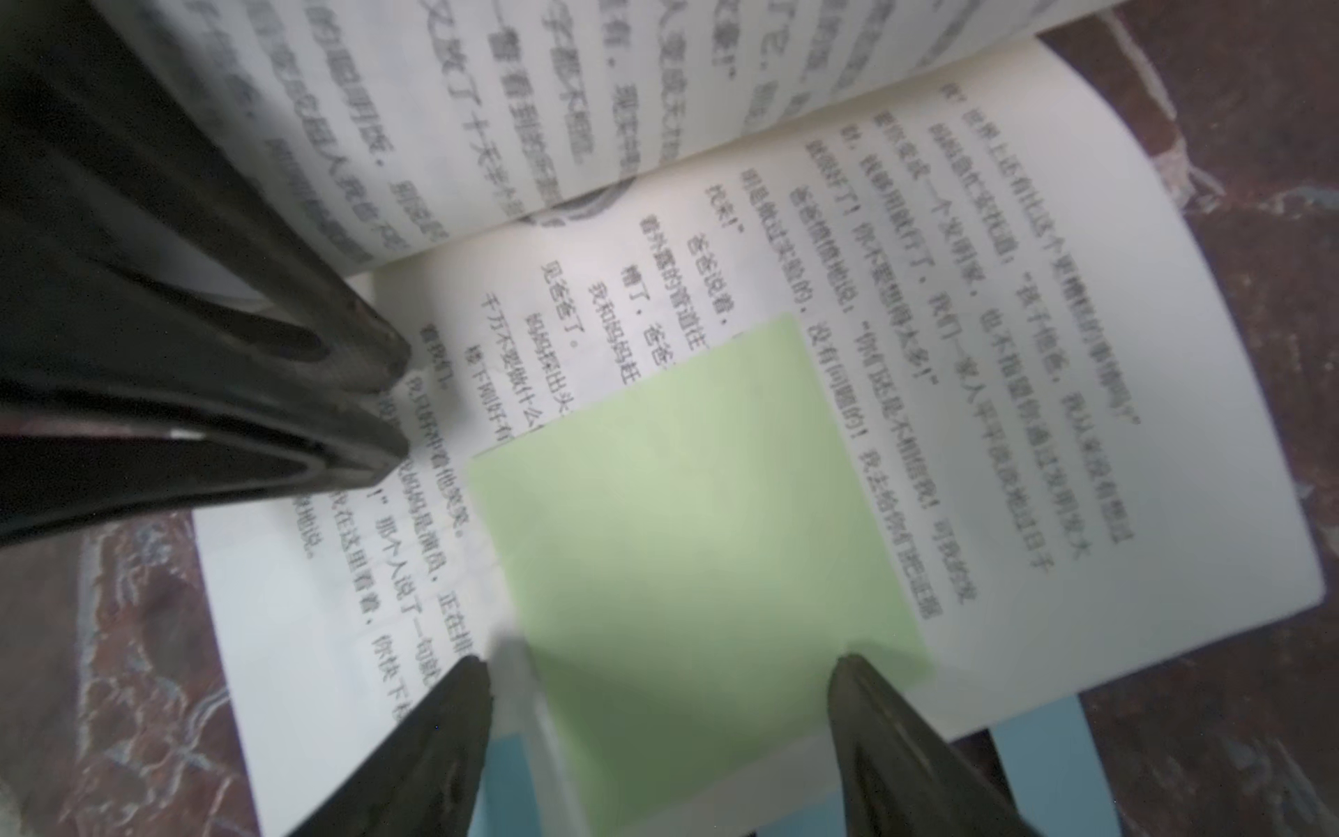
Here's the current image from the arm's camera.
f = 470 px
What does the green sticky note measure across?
3.2 inches
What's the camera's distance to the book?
4.1 inches
